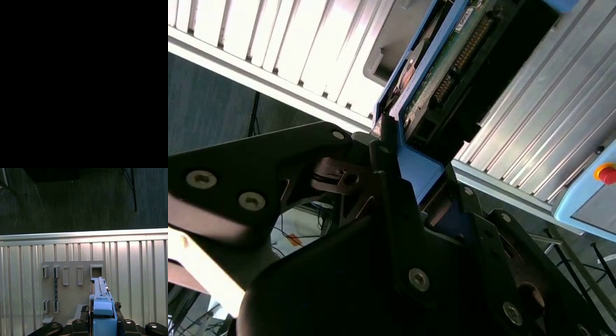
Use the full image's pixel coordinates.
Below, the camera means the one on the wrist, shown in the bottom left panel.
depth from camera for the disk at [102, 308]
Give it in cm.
12.0 cm.
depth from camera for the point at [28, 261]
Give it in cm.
46.6 cm.
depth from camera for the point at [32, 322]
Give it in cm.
46.5 cm.
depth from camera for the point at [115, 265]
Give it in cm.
44.3 cm.
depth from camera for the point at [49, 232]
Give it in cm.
130.7 cm.
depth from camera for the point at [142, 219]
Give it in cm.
123.2 cm.
